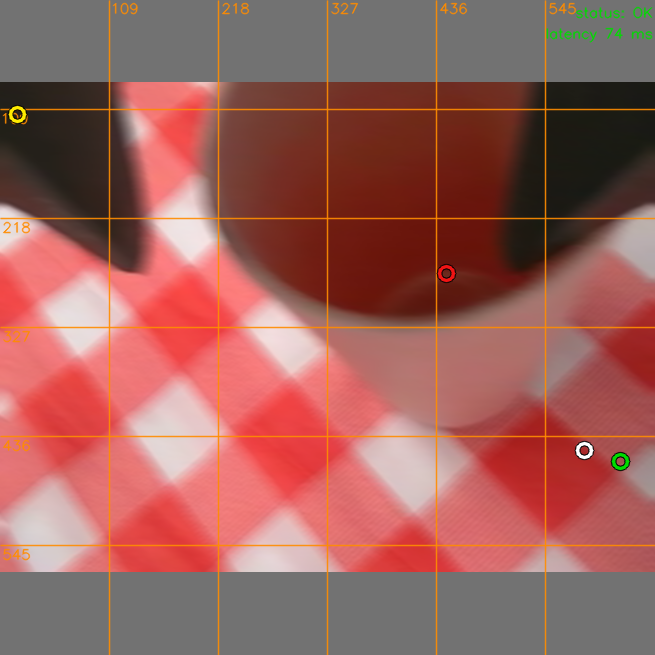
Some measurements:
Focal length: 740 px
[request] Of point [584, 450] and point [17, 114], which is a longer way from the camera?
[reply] point [584, 450]
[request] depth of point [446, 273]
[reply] 10.5 inches
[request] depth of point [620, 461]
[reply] 9.0 inches
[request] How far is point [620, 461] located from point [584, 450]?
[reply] 0.4 inches
